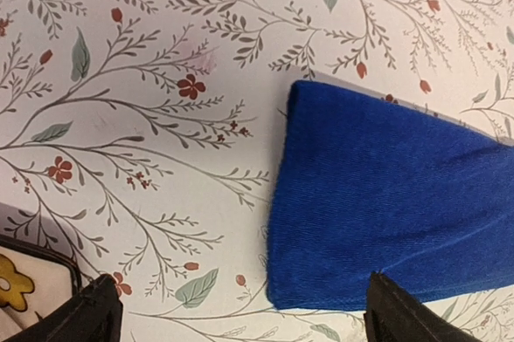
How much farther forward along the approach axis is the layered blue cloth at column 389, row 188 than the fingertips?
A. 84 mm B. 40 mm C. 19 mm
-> A
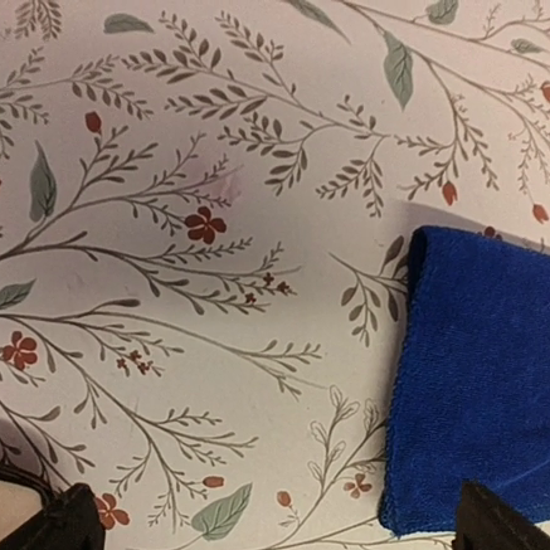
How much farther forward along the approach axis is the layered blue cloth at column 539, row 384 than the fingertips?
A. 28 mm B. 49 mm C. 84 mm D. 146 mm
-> C
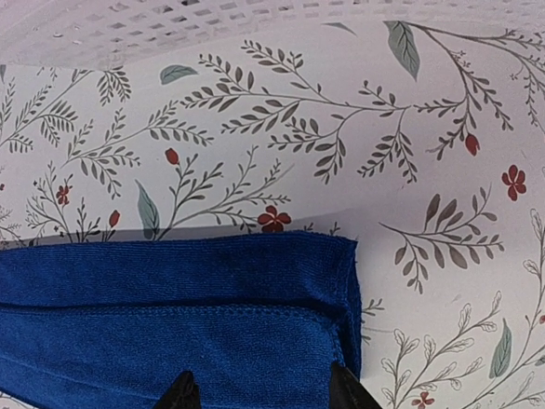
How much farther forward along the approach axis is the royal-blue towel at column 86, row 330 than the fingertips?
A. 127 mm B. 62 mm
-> B
